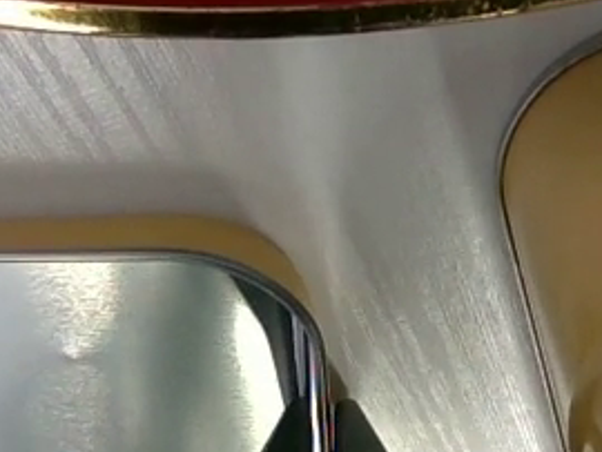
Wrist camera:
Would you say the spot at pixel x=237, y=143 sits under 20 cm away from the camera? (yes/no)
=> yes
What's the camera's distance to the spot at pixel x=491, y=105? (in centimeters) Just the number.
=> 11.3
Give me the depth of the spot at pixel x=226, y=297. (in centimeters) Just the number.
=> 13.0
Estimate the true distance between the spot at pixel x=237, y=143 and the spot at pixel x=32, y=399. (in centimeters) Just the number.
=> 5.9
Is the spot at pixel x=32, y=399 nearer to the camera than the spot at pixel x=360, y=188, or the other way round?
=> spot at pixel x=360, y=188
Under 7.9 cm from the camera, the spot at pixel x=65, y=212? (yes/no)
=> no
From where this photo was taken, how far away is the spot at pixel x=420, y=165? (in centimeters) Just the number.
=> 11.8
